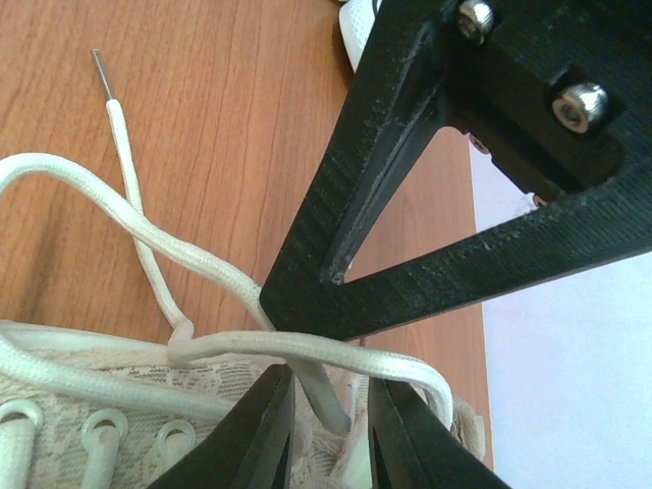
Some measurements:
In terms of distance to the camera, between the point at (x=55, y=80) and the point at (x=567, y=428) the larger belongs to the point at (x=567, y=428).
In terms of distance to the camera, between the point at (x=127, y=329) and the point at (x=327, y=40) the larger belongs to the point at (x=327, y=40).
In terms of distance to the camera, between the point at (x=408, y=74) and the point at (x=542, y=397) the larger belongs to the point at (x=542, y=397).
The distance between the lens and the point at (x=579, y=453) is 0.40 meters.
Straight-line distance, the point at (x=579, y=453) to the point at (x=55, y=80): 0.51 meters.
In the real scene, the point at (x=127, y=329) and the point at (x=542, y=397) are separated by 0.44 meters, point to point.
